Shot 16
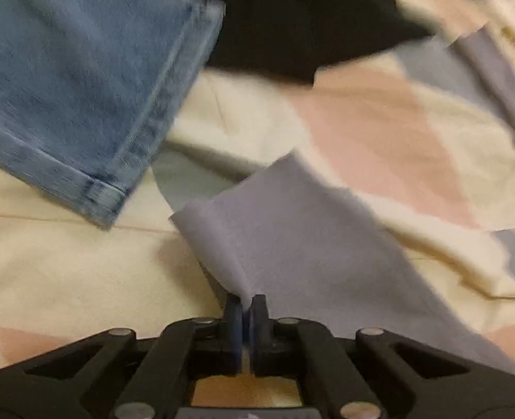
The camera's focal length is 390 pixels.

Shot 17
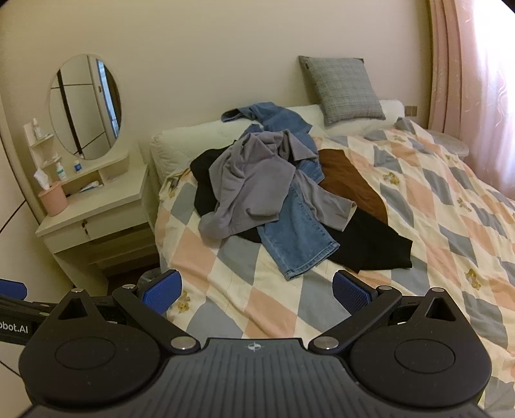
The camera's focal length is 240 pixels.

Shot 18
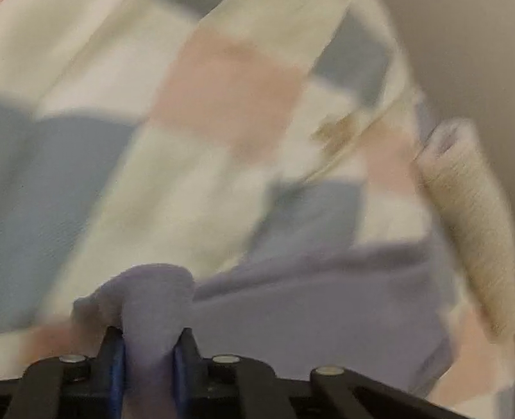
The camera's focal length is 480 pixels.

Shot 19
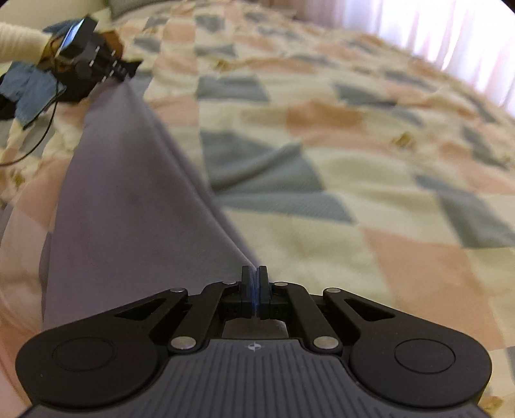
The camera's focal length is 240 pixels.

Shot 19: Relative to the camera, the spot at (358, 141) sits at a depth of 294 millimetres.
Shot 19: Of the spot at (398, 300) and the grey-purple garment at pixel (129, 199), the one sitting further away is the grey-purple garment at pixel (129, 199).
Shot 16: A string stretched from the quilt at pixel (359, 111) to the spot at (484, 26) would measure 319 millimetres.
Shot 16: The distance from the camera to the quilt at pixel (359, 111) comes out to 287 millimetres.
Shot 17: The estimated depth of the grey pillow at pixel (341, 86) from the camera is 1053 millimetres.
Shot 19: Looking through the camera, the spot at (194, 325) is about 65 millimetres away.
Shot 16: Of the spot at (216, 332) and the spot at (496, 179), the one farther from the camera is the spot at (496, 179).
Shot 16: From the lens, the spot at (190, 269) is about 203 millimetres away.
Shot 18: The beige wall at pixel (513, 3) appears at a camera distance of 1251 millimetres.
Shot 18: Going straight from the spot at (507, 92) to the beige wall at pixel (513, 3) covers 289 millimetres.
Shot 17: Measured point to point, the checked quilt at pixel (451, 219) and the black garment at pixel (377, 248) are 380 millimetres apart.
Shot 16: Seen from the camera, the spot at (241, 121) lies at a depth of 245 millimetres.
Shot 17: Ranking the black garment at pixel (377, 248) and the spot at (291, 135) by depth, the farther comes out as the spot at (291, 135).
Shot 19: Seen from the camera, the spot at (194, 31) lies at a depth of 628 millimetres.
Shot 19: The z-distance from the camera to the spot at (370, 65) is 498 millimetres.
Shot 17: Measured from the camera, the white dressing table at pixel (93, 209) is 837 millimetres away.
